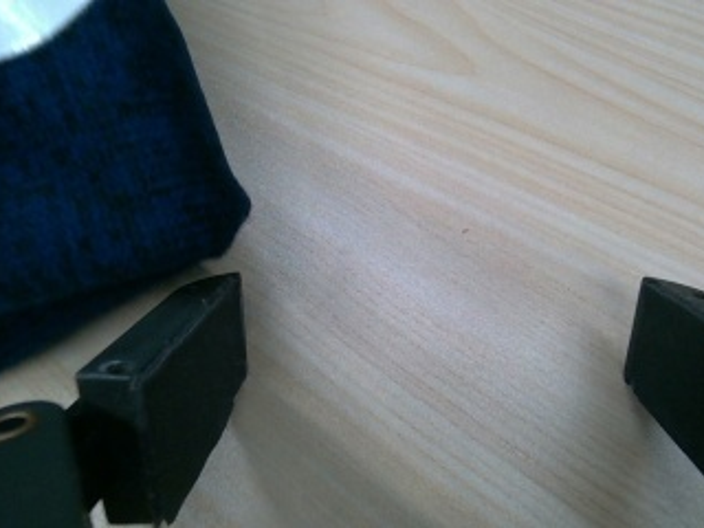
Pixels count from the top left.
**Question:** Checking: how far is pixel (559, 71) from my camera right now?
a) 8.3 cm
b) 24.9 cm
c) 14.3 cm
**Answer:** c)

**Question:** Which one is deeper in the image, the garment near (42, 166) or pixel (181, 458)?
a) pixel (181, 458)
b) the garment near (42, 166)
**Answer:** b)

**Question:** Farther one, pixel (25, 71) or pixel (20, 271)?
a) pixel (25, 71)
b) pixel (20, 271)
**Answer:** a)

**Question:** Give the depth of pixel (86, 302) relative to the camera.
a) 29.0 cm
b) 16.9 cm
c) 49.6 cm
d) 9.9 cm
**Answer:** d)

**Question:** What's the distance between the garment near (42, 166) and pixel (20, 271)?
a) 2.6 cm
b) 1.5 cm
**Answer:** a)

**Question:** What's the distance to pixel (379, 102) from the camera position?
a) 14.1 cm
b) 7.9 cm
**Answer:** a)

